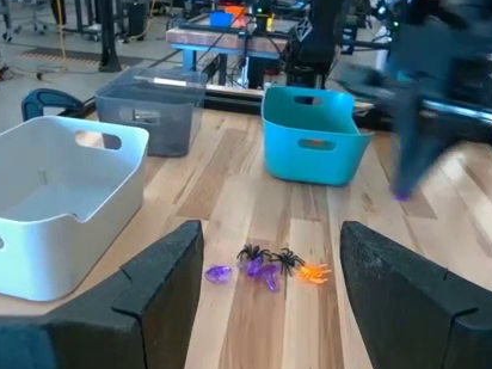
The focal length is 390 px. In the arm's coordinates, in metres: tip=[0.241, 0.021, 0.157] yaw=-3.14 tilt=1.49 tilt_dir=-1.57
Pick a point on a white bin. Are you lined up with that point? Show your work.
White bin: at (18, 210)
Going straight down, the gripper lands: below the image
Offset right in the image ~ -0.236 m
Offset up in the image ~ 0.258 m
Image right, in the arm's axes = (cos(yaw), sin(yaw)) = (cos(-3.14), sin(-3.14)) = (-1.000, -0.002)
Image up, in the arm's axes = (-sin(yaw), cos(yaw)) = (0.002, -1.000)
Move = offset right * image right + offset up * image up = -0.236 * (-1.000, -0.002) + 0.258 * (0.002, -1.000) = (0.237, -0.258) m
New position = tip + move = (0.241, 0.021) + (0.237, -0.258) = (0.478, -0.237) m
Distance to move = sqrt(0.237**2 + (-0.258)**2) = 0.350 m
Lined up (within 0.02 m)? 0.350 >= 0.02, so no
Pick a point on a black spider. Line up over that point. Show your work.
Black spider: at (289, 260)
Going straight down, the gripper lands: below the image
Offset right in the image ~ 0.046 m
Offset up in the image ~ 0.210 m
Image right, in the arm's axes = (cos(yaw), sin(yaw)) = (cos(-3.14), sin(-3.14)) = (-1.000, -0.002)
Image up, in the arm's axes = (-sin(yaw), cos(yaw)) = (0.002, -1.000)
Move = offset right * image right + offset up * image up = 0.046 * (-1.000, -0.002) + 0.210 * (0.002, -1.000) = (-0.046, -0.210) m
New position = tip + move = (0.241, 0.021) + (-0.046, -0.210) = (0.195, -0.189) m
Distance to move = sqrt((-0.046)**2 + (-0.210)**2) = 0.215 m
Lined up to begin with (within 0.02 m)? 0.215 >= 0.02, so no
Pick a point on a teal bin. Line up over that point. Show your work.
Teal bin: at (315, 142)
Going straight down, the gripper lands: below the image
Offset right in the image ~ 0.093 m
Offset up in the image ~ 0.380 m
Image right, in the arm's axes = (cos(yaw), sin(yaw)) = (cos(-3.14), sin(-3.14)) = (-1.000, -0.002)
Image up, in the arm's axes = (-sin(yaw), cos(yaw)) = (0.002, -1.000)
Move = offset right * image right + offset up * image up = 0.093 * (-1.000, -0.002) + 0.380 * (0.002, -1.000) = (-0.092, -0.380) m
New position = tip + move = (0.241, 0.021) + (-0.092, -0.380) = (0.149, -0.359) m
Distance to move = sqrt((-0.092)**2 + (-0.380)**2) = 0.391 m
Lined up to begin with (within 0.02 m)? 0.391 >= 0.02, so no
